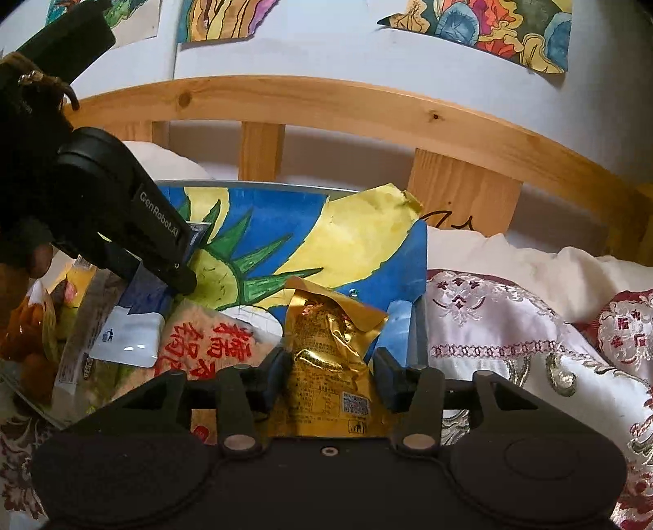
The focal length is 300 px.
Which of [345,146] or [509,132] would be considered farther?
[345,146]

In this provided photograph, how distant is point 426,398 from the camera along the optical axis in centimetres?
7.6

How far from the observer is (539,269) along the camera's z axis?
21.7 centimetres

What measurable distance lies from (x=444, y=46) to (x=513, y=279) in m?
0.270

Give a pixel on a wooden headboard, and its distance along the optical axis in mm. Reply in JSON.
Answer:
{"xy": [326, 102], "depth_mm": 261}

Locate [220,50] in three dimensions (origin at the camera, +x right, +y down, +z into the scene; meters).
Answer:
(-0.147, -0.311, 0.304)

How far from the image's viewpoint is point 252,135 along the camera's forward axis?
0.973 feet

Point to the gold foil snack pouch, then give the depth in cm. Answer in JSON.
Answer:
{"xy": [326, 359], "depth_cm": 13.7}

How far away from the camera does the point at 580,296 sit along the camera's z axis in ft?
0.610

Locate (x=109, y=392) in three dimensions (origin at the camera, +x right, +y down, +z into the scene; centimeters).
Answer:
(-12.6, 6.3, 13.3)

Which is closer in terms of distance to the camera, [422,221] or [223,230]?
[422,221]

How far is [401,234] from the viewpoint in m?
0.236

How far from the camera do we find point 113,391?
0.437ft

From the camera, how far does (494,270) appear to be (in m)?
0.217

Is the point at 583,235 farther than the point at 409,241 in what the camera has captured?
Yes

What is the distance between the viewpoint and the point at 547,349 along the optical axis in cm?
14.4

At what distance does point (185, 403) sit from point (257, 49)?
0.401m

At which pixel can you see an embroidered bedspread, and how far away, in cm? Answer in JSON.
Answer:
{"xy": [509, 326], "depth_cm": 17.0}

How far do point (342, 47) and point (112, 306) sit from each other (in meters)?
0.353

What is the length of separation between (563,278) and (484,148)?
141 mm
